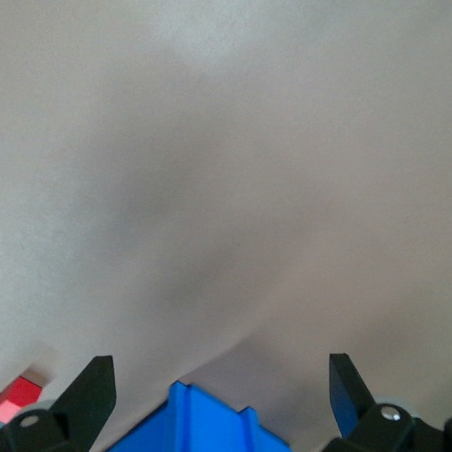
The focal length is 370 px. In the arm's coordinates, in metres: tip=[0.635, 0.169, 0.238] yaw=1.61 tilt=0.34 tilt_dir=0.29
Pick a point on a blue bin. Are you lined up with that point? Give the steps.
Blue bin: pixel (194, 423)
Spot straight below the gripper: (211, 185)
Gap right in the image: about -0.038 m
Gap up in the image: about -0.280 m
Image right, in the arm's axes = (cos(yaw), sin(yaw)) = (cos(1.61), sin(1.61)) = (-0.039, 0.999)
Image up, in the arm's axes = (-sin(yaw), cos(yaw)) = (-0.999, -0.039)
Move = gap right * image right + gap up * image up = -0.038 * (-0.039, 0.999) + (-0.280) * (-0.999, -0.039) = (0.281, -0.027) m
Goal = tip + move = (0.635, 0.169) + (0.281, -0.027) = (0.916, 0.142) m
Distance to move = sqrt(0.281^2 + (-0.027)^2) = 0.282 m
Lined up (within 0.02 m)? 0.282 >= 0.02, so no
